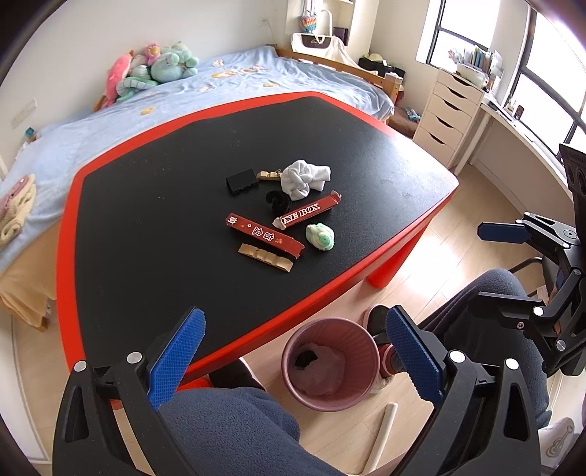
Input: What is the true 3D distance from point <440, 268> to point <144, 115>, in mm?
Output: 1345 mm
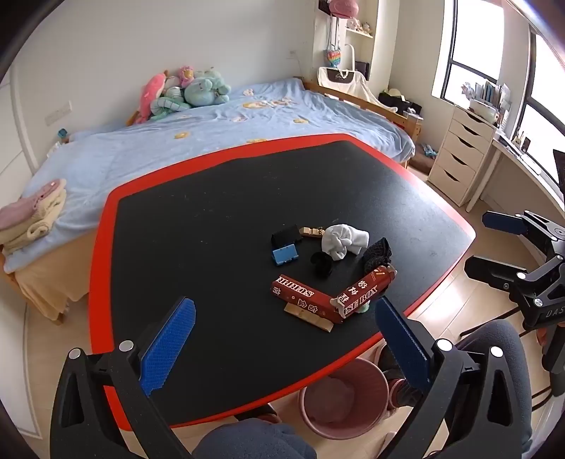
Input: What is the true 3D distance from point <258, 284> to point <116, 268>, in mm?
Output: 230 mm
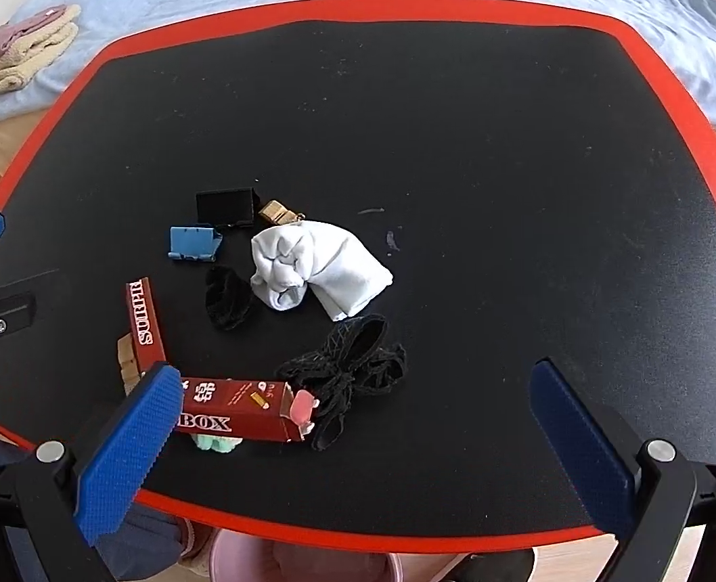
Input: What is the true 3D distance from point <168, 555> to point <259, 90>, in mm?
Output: 491 mm
